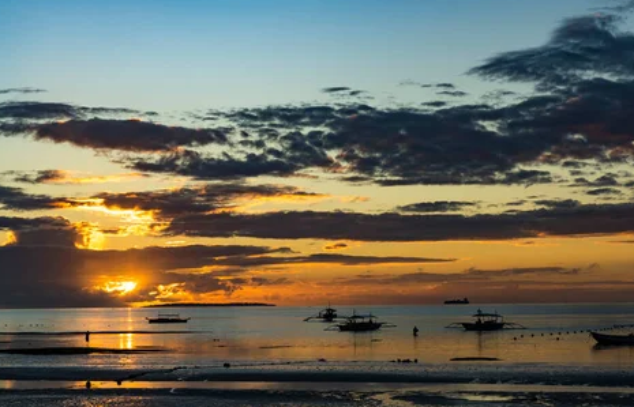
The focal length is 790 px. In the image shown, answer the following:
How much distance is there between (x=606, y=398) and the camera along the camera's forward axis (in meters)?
48.3

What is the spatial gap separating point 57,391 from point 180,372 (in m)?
16.3

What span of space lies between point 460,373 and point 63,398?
103 feet

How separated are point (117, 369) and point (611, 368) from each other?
45.4m

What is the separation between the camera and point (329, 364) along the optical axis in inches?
3053

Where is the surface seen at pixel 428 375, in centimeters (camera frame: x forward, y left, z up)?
(6369, -905, -1392)

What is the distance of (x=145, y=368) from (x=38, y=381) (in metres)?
13.9

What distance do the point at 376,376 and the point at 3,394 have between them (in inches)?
1106

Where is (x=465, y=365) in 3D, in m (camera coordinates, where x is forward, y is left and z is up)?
(73.73, -13.91, -15.21)

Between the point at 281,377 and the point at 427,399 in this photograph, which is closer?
the point at 427,399

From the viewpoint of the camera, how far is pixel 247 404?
155ft

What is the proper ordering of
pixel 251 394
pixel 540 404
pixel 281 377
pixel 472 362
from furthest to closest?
1. pixel 472 362
2. pixel 281 377
3. pixel 251 394
4. pixel 540 404

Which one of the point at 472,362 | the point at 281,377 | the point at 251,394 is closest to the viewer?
the point at 251,394

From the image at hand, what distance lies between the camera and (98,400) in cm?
4886

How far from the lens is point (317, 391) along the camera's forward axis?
53.9 metres

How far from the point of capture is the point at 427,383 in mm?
57976

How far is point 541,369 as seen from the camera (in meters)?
68.9

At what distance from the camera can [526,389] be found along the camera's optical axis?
52445 mm

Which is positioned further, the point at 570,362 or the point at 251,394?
the point at 570,362

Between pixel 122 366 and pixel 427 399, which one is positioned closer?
pixel 427 399

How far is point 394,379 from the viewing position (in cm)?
6151

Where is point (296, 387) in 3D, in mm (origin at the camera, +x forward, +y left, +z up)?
(56899, 1483, -13345)

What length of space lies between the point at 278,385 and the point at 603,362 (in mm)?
37440
